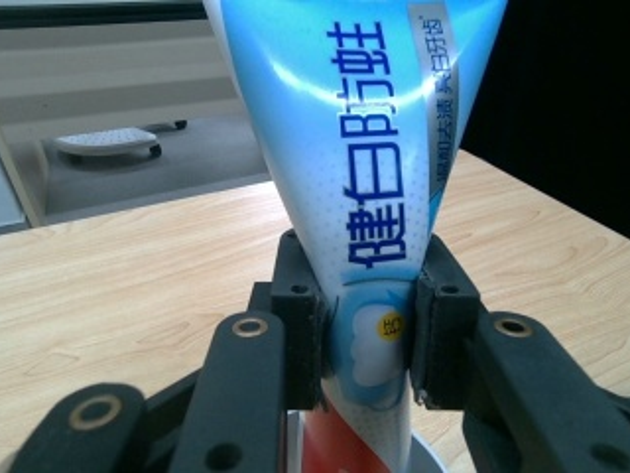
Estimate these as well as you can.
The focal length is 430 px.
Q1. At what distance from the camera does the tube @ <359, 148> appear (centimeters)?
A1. 7.8 cm.

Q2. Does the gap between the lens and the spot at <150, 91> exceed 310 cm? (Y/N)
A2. N.

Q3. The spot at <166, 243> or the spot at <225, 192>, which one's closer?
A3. The spot at <166, 243>.

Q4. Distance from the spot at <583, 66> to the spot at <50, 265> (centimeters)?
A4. 119.3 cm.

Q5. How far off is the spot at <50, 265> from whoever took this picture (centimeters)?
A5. 36.3 cm.

